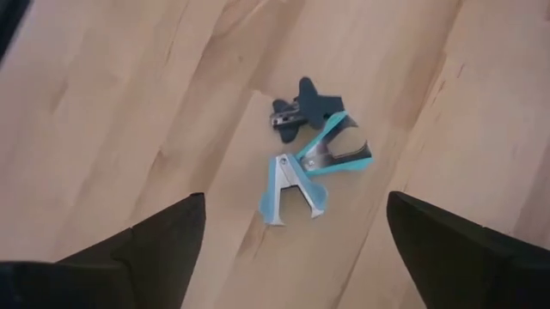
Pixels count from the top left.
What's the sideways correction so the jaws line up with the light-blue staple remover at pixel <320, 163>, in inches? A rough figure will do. 1 inch right
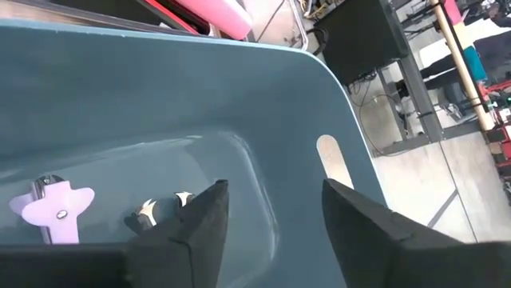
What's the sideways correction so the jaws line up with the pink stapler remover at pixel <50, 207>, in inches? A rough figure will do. 5 inches left
